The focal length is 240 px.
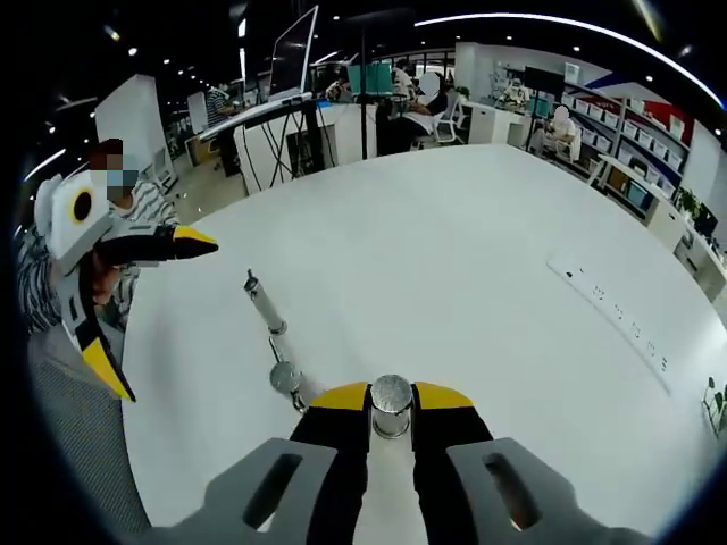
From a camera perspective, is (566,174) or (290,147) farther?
(290,147)

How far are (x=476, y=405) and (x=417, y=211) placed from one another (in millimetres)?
275

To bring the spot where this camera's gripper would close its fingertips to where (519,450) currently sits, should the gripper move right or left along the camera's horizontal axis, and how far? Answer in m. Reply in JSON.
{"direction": "right", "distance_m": 0.037}

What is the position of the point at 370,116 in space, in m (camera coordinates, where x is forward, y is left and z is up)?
(1.663, 0.056, 1.332)

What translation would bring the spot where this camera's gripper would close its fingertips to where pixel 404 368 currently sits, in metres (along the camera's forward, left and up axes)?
(0.058, -0.018, -0.011)

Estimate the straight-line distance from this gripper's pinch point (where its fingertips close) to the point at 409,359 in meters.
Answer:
0.067

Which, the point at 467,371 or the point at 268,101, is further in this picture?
the point at 268,101

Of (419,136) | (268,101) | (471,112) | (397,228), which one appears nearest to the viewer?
(397,228)

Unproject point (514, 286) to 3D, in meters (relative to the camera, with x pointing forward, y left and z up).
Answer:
(0.239, -0.152, -0.010)

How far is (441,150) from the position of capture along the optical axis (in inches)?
23.28

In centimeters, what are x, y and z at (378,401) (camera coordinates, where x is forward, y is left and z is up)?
(9.8, -0.1, -5.5)

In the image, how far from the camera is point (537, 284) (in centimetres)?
24.0

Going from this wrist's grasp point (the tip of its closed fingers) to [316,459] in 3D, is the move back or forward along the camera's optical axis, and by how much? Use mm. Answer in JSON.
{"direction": "back", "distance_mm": 75}

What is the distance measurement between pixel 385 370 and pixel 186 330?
0.731ft

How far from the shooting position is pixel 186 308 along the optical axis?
0.742 feet

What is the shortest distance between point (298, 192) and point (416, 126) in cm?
209.4

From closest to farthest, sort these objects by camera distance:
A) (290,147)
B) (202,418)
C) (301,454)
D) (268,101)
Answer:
(301,454) < (202,418) < (268,101) < (290,147)

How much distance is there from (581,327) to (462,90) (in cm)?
445.4

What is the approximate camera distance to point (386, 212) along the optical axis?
0.347 metres

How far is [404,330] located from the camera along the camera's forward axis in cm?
20.8

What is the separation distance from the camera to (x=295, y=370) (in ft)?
0.384

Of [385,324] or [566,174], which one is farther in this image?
[566,174]

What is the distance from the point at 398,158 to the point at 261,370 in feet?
1.735

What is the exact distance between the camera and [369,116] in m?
1.662

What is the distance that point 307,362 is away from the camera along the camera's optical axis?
187 millimetres

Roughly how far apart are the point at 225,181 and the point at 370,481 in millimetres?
3496

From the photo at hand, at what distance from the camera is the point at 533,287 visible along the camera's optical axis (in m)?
0.236
